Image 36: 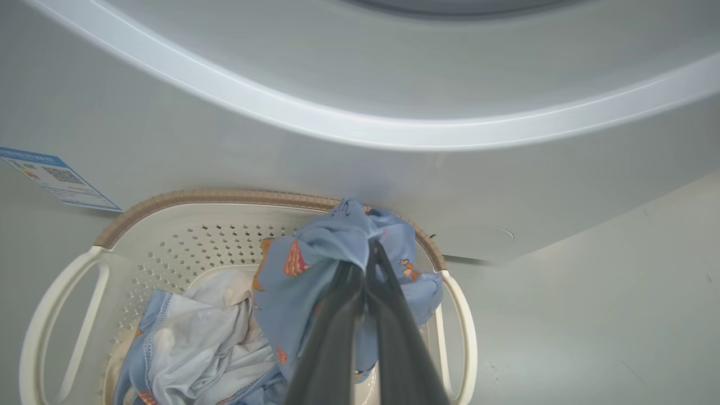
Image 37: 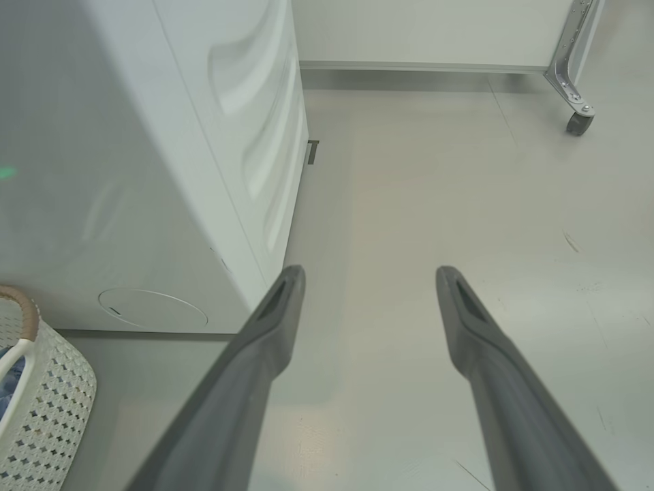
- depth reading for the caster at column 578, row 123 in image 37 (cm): 66.9
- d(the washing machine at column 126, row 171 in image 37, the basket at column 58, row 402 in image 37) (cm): 25.7
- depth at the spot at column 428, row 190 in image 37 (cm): 60.3
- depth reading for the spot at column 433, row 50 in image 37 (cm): 74.4
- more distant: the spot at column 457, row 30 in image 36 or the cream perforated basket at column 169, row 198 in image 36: cream perforated basket at column 169, row 198 in image 36
